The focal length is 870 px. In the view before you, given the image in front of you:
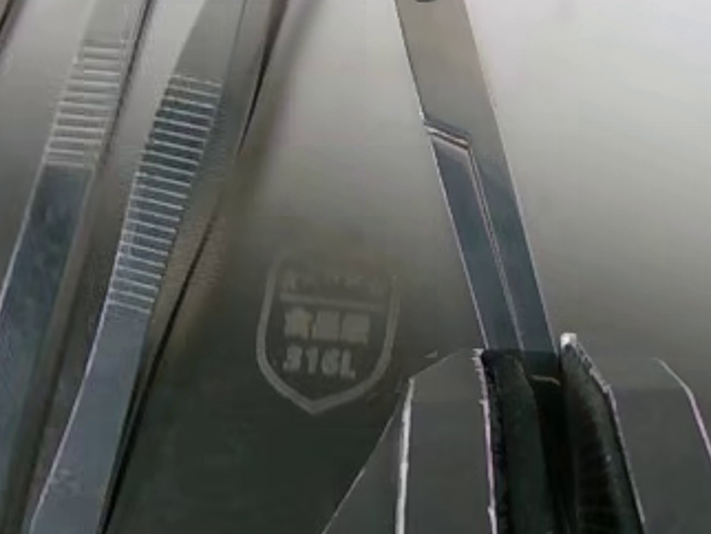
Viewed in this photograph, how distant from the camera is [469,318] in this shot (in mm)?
116

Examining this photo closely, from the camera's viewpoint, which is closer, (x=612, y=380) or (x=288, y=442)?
(x=612, y=380)

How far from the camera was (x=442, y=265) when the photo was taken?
4.60 inches

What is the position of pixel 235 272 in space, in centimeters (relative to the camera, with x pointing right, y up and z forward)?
(-1.6, -0.1, 12.3)

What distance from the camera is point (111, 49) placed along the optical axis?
15.3 centimetres

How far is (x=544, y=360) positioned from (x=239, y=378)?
1.64 inches

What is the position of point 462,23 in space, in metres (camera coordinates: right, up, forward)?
(0.016, 0.037, 0.131)

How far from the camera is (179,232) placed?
0.418 ft

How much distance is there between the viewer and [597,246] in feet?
0.385

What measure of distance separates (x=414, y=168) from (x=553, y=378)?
4.5 centimetres

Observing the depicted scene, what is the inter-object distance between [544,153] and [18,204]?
81 millimetres

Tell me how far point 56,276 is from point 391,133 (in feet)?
0.173

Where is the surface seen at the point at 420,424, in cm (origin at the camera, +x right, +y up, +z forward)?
(0.6, -1.3, 7.2)

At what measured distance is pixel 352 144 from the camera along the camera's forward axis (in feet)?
0.427

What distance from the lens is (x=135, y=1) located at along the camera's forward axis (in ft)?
0.519

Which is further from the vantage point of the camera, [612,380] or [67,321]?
[67,321]

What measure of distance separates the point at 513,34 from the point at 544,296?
4.2 centimetres

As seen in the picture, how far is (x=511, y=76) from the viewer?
131 millimetres

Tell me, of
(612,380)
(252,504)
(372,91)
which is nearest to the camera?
(612,380)

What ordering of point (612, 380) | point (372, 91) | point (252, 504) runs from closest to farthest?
point (612, 380), point (252, 504), point (372, 91)

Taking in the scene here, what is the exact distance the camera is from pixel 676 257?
11.6 cm

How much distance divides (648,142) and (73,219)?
0.086 meters

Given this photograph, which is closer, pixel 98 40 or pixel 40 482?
pixel 40 482
